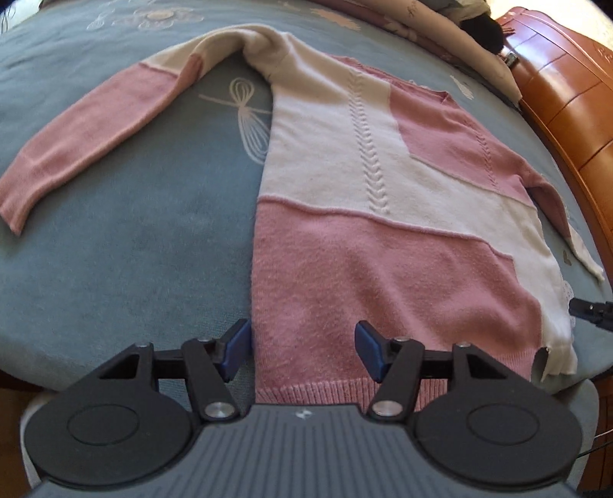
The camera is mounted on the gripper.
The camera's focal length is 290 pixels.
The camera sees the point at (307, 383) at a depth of 14.9 centimetres.
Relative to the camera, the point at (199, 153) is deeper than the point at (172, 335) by 5.9 centimetres.
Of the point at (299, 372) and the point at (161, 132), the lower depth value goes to the point at (299, 372).
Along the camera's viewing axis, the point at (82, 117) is 17.8 centimetres out.
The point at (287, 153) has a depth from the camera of 22.6 centimetres.
